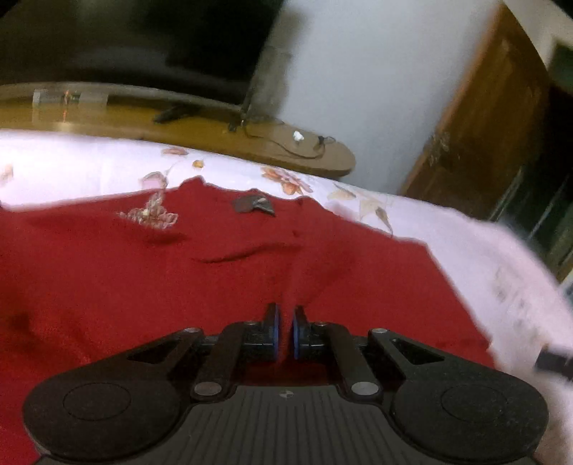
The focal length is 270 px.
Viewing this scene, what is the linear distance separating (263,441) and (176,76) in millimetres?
695

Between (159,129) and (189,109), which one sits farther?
(189,109)

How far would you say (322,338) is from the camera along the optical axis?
0.101 m

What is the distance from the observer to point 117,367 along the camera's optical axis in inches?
2.46

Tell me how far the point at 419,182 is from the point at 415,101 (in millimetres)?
394

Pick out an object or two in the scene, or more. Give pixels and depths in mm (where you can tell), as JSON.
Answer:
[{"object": "brown wooden door", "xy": [494, 118]}, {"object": "long wooden bench", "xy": [201, 125], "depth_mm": 571}, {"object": "small beaded flower motif", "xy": [150, 215]}, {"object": "dark neck label", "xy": [253, 206]}, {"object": "red knitted garment", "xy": [143, 272], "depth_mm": 158}]

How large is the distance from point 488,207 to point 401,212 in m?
1.551

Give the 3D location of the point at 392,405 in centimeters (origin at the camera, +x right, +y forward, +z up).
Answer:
(2.8, 5.2, -3.8)

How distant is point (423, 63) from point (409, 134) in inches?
13.98

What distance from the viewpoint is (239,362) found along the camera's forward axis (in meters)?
0.079

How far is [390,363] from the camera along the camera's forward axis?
2.76 inches

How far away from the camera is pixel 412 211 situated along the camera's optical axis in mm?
394

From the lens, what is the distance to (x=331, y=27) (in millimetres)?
697

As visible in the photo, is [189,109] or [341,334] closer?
[341,334]

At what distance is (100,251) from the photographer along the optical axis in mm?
152

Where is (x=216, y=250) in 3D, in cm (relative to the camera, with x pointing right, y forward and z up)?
(-4.5, 19.0, -0.2)

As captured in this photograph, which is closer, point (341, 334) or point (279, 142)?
point (341, 334)

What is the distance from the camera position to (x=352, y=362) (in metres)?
0.072
